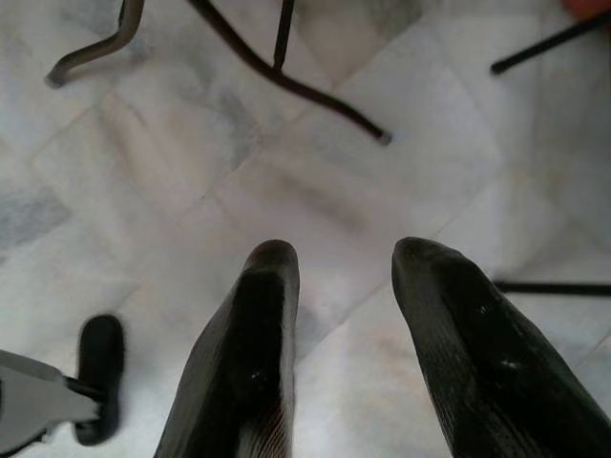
Out of the spot at (558, 56) and the spot at (101, 404), the one further from the camera is the spot at (558, 56).
The camera is separated from the pale marble floor @ (315, 191) by 685 millimeters.
Measured from the camera, the spot at (369, 57) is 746 millimeters away.
The Euclidean distance from the pale marble floor @ (315, 191) to the spot at (558, 56) measures 640 millimeters.
From the lens, the spot at (287, 177) is about 689 millimeters away.
Relative to the camera, the spot at (356, 112) sits at a depth of 635 millimeters.
Measured from the camera, the spot at (232, 113) is 709 millimeters away.
